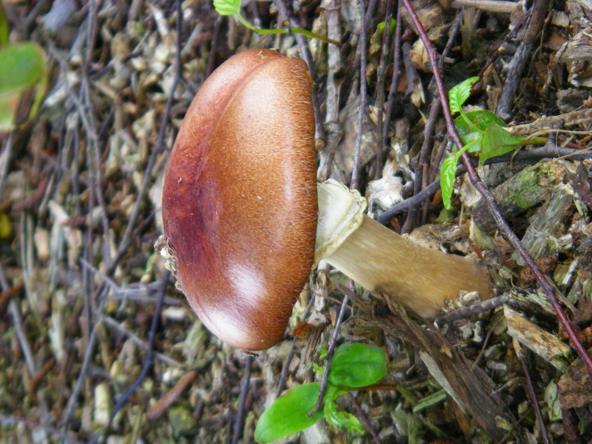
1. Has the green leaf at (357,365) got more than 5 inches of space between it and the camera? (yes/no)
Yes
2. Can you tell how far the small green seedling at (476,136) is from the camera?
6.4 inches
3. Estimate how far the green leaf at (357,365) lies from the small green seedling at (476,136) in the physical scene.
3.1 inches
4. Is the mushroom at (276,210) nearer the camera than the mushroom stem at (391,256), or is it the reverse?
The mushroom
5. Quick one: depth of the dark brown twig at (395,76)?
7.9 inches
